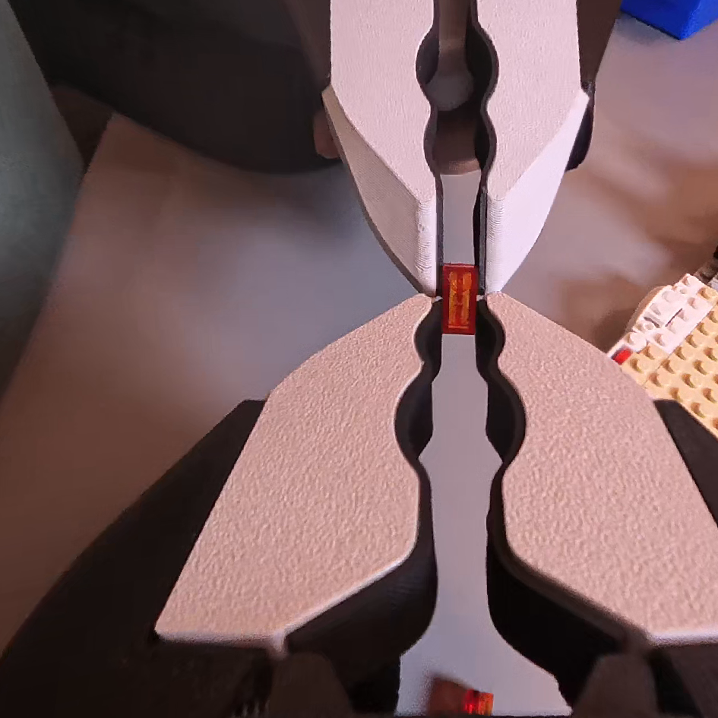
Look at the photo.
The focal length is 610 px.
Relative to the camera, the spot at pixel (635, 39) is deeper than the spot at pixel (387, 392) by 10.0 inches.
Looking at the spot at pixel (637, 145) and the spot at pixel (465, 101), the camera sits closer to the spot at pixel (465, 101).
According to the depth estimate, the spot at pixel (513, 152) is 5.4 inches from the camera.
